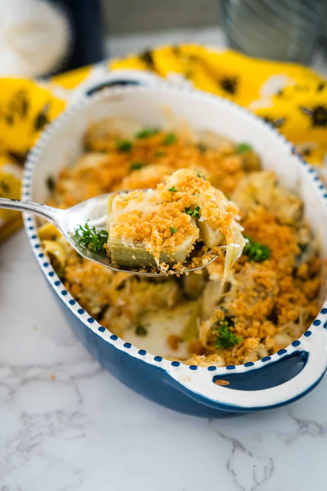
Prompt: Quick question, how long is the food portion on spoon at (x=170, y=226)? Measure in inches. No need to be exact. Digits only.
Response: 3

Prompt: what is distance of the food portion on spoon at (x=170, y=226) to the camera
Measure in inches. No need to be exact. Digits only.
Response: 12

